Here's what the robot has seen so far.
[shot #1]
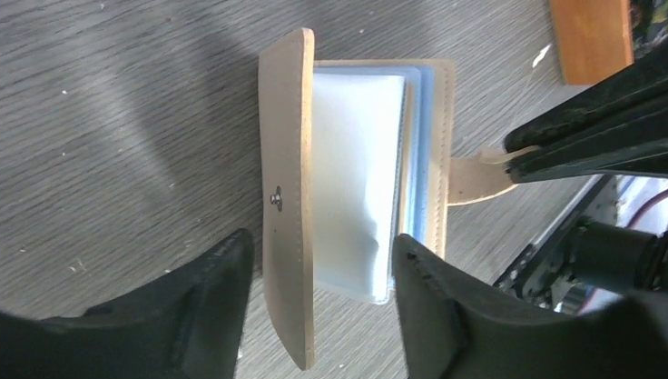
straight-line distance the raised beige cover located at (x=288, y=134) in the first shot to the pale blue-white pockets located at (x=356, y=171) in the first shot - 35 millimeters
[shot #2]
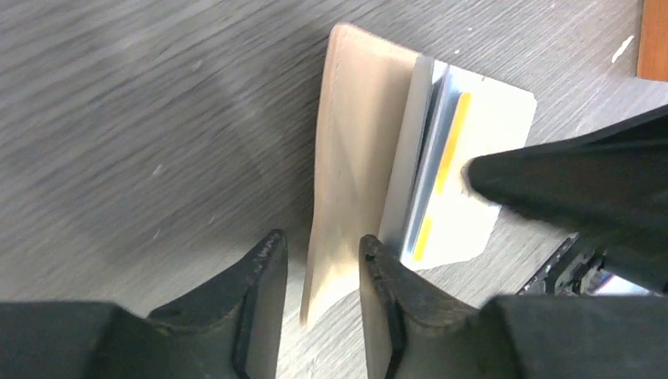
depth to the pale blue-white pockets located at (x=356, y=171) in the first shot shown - 153 millimeters
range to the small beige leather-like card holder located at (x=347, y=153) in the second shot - 145 millimeters
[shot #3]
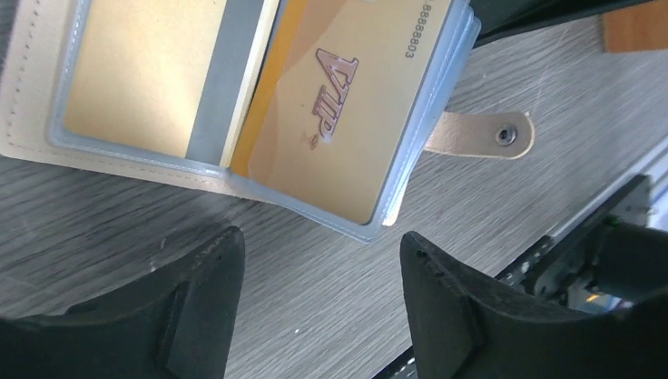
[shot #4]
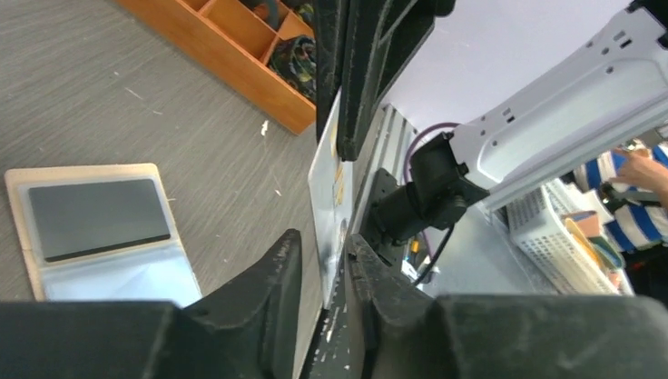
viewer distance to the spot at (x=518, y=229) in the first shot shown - 337 millimeters
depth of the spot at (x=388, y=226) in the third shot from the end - 170 millimeters
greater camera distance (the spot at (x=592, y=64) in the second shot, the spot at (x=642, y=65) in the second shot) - The spot at (x=642, y=65) in the second shot
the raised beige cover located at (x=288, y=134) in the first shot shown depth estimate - 131 millimeters
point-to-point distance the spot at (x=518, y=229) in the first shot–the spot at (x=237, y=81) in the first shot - 274 millimeters
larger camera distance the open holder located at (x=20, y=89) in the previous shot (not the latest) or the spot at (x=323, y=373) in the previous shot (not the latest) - The spot at (x=323, y=373) in the previous shot (not the latest)
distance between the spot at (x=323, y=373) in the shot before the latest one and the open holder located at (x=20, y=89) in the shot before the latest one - 168 millimeters
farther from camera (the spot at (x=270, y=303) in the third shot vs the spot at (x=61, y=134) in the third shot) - The spot at (x=270, y=303) in the third shot
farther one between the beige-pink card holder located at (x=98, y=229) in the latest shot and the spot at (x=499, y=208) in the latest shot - The spot at (x=499, y=208) in the latest shot
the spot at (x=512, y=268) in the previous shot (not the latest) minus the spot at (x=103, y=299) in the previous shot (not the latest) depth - 201 millimeters
